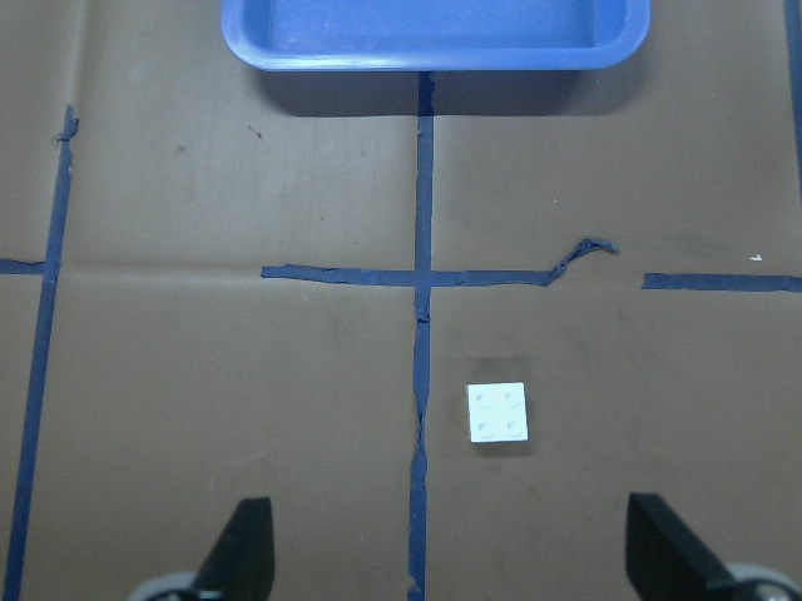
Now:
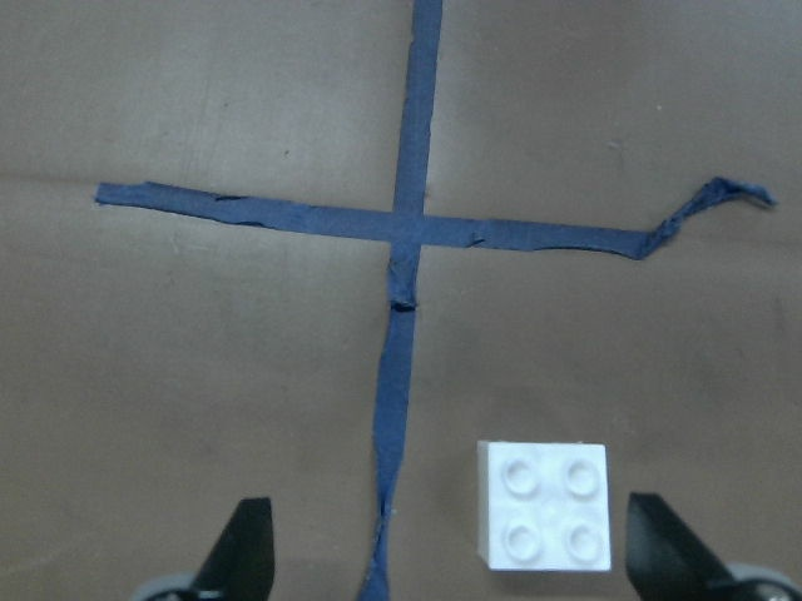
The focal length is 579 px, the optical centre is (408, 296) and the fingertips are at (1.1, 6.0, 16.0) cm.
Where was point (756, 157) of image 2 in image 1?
[607, 225]
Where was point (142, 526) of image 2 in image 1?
[305, 436]
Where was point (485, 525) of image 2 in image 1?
[468, 423]
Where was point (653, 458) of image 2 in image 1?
[554, 388]
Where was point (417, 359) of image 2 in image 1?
[432, 347]
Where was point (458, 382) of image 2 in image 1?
[453, 357]
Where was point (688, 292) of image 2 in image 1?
[571, 302]
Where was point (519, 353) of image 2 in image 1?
[484, 340]
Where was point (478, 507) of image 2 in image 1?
[467, 416]
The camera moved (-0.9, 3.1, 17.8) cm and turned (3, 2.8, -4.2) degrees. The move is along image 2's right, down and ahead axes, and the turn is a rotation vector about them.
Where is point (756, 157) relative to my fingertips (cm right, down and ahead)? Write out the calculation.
Same point in image 1: (607, 225)
Lens distortion: small
Without the rotation = (607, 225) rotated by (-3, -2.8, 4.2) degrees = (579, 270)
Shift in x = 579 - 756 = -177 px
Pixels from centre = 579 - 408 = 171 px
Depth = (focal length * move right - pixels from centre * move ahead) / shift = (579 * (-0.9) - 171 * 17.8) / (-177) = (-521.1 - 3043.8) / (-177) = -3564.9 / (-177) = 20.1 cm
Right of the camera = (x - centre x) * depth / focal length = (756 - 408) * 20.1 / 579 = 12.1 cm
Down from the camera = (y - centre y) * depth / focal length = (157 - 296) * 20.1 / 579 = -4.8 cm
From the fingertips = (right, down, depth) - fingertips = (12.1, -4.8, 20.1) - (1.1, 6.0, 16.0) = (11.0, -10.8, 4.1) cm
Would closing now pinch that exact spot? no
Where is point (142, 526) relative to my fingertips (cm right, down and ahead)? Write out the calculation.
Same point in image 1: (305, 436)
Lens distortion: small
Without the rotation = (305, 436) rotated by (-3, -2.8, 4.2) degrees = (262, 461)
Shift in x = 262 - 142 = 120 px
Pixels from centre = 262 - 408 = -146 px
Depth = (focal length * move right - pixels from centre * move ahead) / shift = (579 * (-0.9) - (-146) * 17.8) / 120 = (-521.1 - (-2598.8)) / 120 = 2077.7 / 120 = 17.3 cm
Right of the camera = (x - centre x) * depth / focal length = (142 - 408) * 17.3 / 579 = -7.9 cm
Down from the camera = (y - centre y) * depth / focal length = (526 - 296) * 17.3 / 579 = 6.9 cm
From the fingertips = (right, down, depth) - fingertips = (-7.9, 6.9, 17.3) - (1.1, 6.0, 16.0) = (-9.0, 0.9, 1.3) cm
Would closing now pinch that exact spot? no
